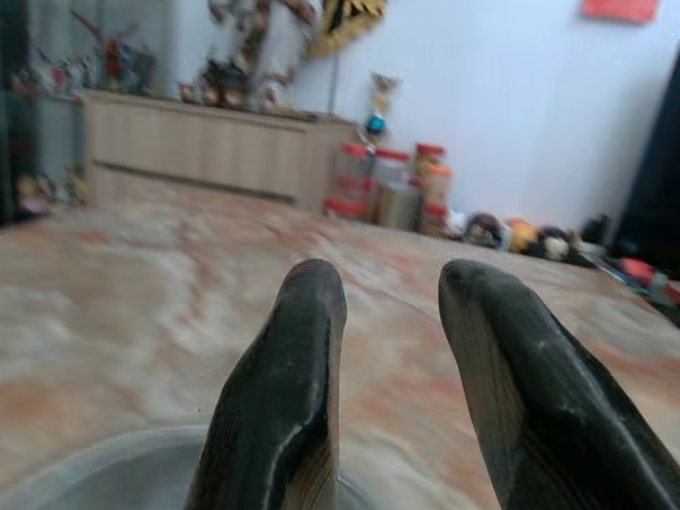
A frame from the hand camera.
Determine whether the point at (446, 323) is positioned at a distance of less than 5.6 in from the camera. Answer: Yes
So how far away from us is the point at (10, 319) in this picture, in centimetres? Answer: It's about 37.8 cm away.
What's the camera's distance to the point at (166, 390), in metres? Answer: Looks like 0.319 m.
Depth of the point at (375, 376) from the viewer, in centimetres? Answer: I'd estimate 37.2 cm.
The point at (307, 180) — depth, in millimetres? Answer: It's roughly 1030 mm from the lens.
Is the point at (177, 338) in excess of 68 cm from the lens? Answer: No
